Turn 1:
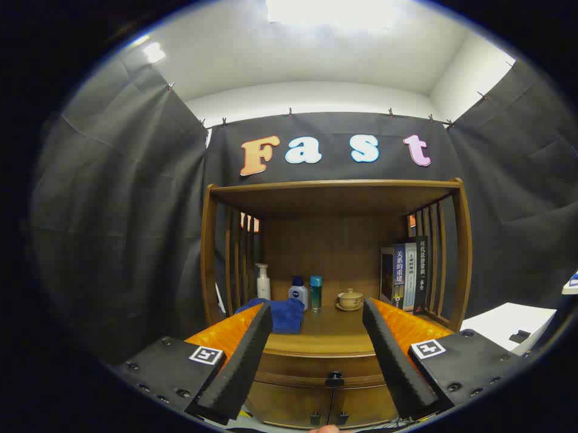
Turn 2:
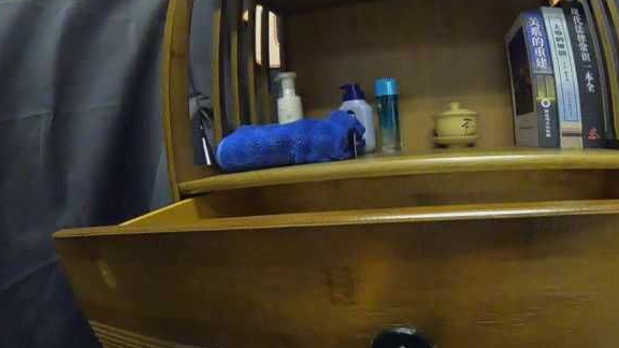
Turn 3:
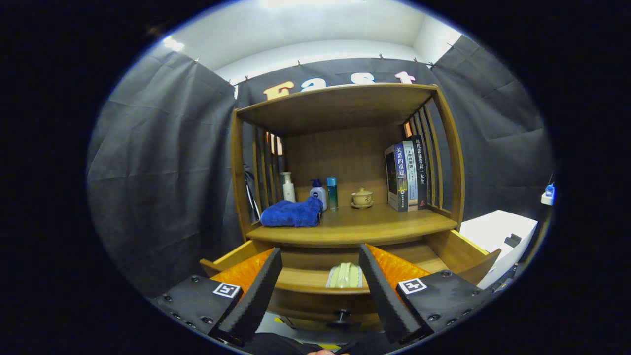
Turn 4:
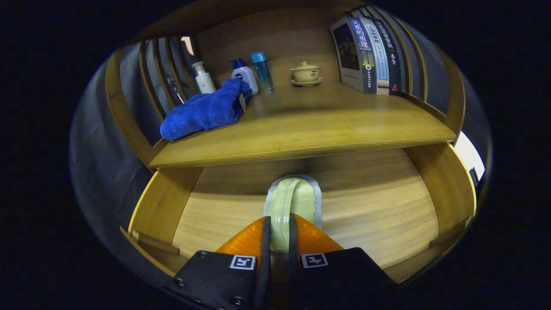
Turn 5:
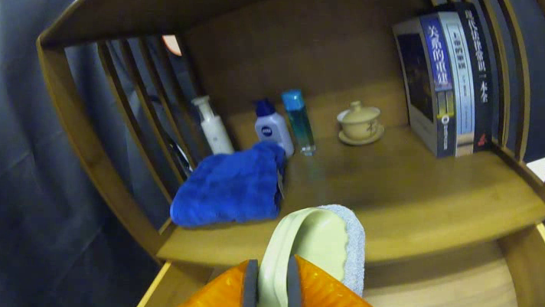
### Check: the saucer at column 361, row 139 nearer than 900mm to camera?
yes

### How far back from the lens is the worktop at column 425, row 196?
266mm

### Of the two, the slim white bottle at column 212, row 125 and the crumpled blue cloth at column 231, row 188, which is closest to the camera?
the crumpled blue cloth

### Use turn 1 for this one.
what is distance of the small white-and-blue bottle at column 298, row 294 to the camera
588mm

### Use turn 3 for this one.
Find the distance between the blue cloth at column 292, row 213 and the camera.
423mm

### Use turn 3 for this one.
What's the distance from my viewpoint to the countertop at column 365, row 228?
376mm

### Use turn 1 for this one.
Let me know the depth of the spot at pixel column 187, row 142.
1020mm

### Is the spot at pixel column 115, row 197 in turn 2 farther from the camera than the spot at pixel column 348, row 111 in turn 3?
yes

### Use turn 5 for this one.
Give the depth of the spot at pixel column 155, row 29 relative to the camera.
360mm

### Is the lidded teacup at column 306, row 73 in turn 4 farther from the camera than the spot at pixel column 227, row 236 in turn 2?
yes

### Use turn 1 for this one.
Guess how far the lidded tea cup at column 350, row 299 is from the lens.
539mm

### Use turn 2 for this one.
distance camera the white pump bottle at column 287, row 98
641mm

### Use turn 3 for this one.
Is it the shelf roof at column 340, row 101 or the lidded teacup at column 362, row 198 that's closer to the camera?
the shelf roof

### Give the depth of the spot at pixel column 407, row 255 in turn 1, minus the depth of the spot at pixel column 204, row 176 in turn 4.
138mm

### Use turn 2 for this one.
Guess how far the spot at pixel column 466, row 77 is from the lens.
587mm

